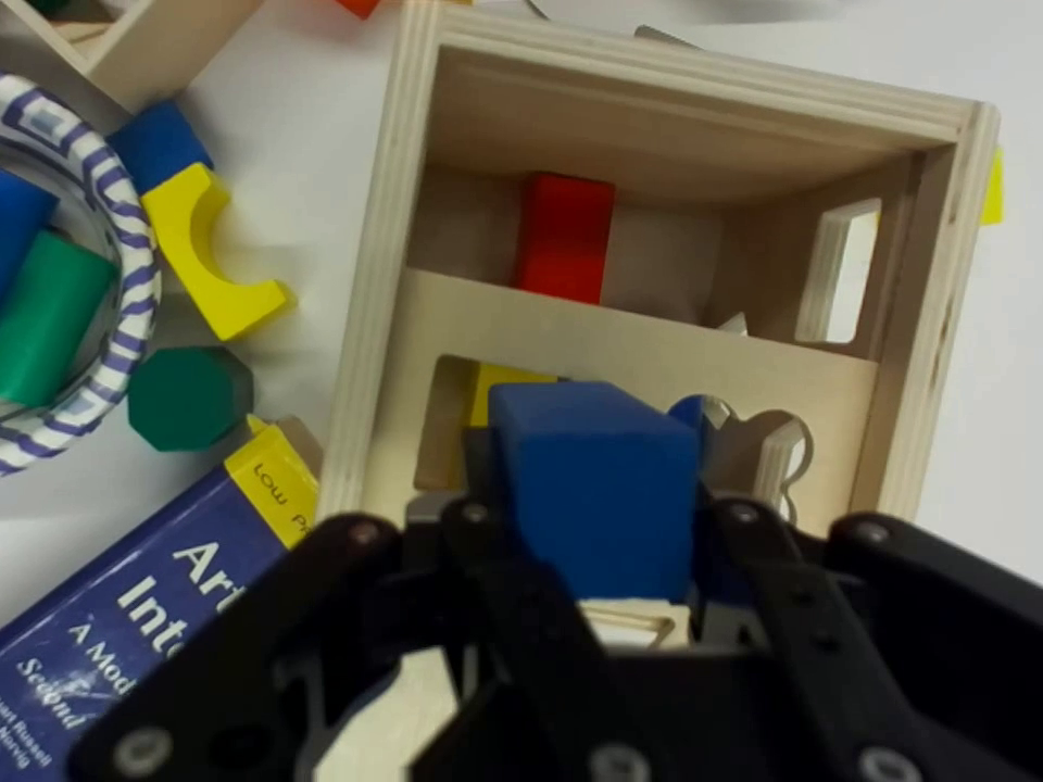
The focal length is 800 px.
Hit the green block at (192,383) sideways toward the farthest side edge of the frame. Which way is that, right or left? -> right
If the red block at (569,204) is handed over to where the green block at (192,383) sits, which way does it travel in the image, right or left? -> left
Compared with the left side of the image, does the right side show less or more of the green cylinder at (66,275)? -> less
If the green cylinder at (66,275) and the red block at (569,204) traded places in a tray, with the green cylinder at (66,275) moving to where the red block at (569,204) is, which way in the image would the green cylinder at (66,275) move, left or right? -> right
